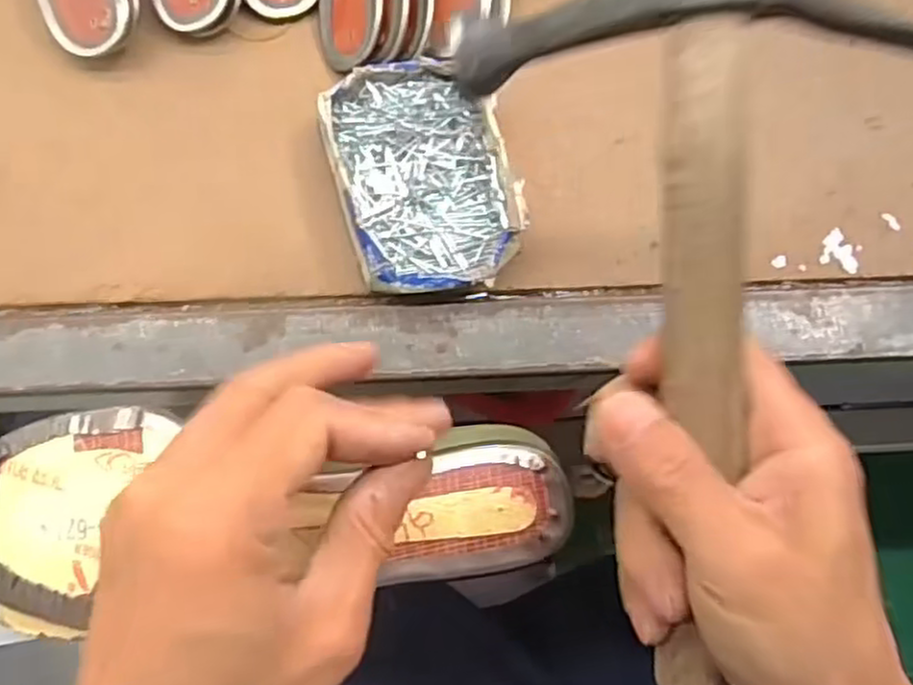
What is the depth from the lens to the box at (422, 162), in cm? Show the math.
Opposite edges: (391, 62), (458, 293)
Physical size parallel to the image plane ~ 12.1 cm
Size in the image = sqrt((458 - 391)**2 + (293 - 62)**2) = 241 px
Focal length ~ 740 px
Depth = focal length * physical size / size in the image = 740 * 12.1 / 241 = 37.2 cm
